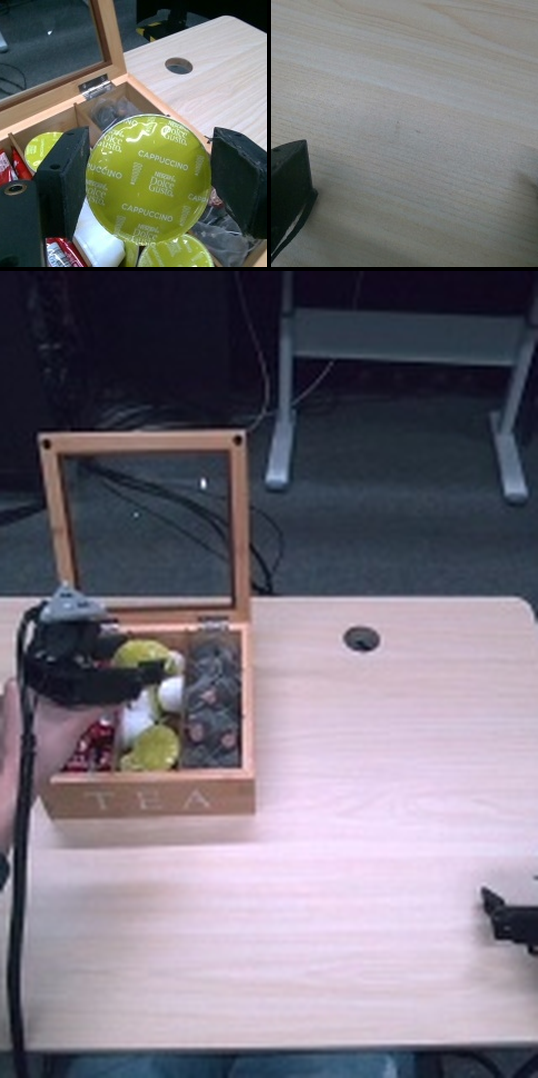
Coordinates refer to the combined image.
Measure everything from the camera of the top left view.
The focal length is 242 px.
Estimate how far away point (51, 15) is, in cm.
184.2
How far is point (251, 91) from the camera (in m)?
0.399
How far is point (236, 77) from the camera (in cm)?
42.1
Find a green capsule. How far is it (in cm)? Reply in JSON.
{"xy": [148, 177], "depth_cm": 8.5}
